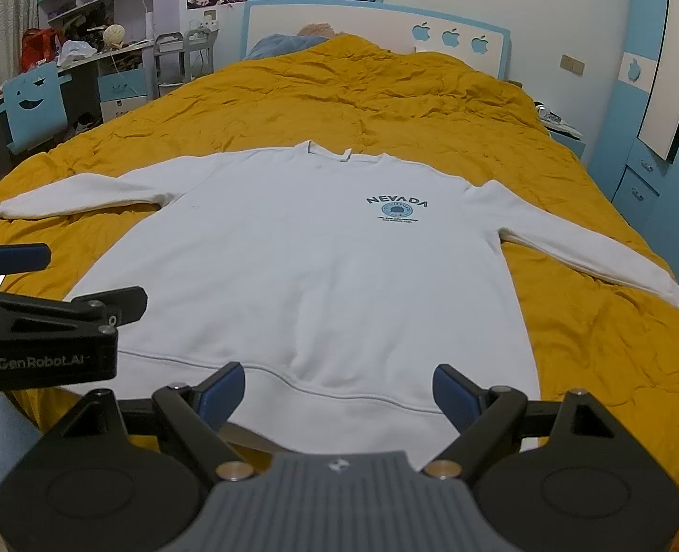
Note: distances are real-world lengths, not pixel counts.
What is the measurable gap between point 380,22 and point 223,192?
1801 millimetres

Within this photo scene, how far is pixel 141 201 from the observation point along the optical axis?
0.522m

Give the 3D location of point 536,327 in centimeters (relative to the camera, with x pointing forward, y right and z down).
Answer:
(34.7, 21.8, 5.6)

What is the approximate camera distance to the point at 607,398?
286 millimetres

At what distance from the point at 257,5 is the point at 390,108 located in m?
1.449

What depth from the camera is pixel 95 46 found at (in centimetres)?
169.1

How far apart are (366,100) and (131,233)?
1.039 m

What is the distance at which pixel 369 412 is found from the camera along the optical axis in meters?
0.254

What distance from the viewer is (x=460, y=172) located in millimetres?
703

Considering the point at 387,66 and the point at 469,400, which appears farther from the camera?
the point at 387,66

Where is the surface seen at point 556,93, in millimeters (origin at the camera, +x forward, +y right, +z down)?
(1742, 1378, -1174)

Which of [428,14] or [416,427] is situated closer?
[416,427]

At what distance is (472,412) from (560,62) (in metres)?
2.449

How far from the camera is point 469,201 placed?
0.593 metres

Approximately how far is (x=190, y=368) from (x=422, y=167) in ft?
1.972

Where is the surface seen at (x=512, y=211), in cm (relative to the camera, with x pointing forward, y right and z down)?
(57.2, 30.6, -11.6)

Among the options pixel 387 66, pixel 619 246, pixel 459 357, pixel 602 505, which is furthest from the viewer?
pixel 387 66

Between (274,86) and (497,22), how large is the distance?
1.444 m

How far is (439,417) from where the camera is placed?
0.833 feet

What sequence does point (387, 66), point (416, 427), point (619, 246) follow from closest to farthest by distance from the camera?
point (416, 427), point (619, 246), point (387, 66)

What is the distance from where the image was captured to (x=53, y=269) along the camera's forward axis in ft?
1.260

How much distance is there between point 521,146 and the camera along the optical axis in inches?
36.92

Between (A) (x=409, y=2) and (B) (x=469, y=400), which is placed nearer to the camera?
(B) (x=469, y=400)
